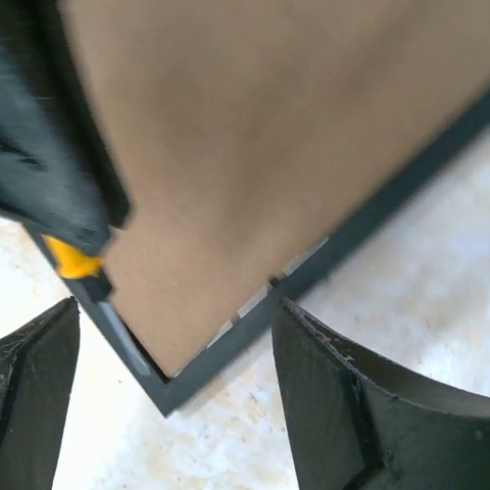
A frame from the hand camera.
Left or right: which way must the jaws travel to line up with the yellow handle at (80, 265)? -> left
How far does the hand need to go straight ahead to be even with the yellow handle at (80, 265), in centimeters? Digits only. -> 2.0
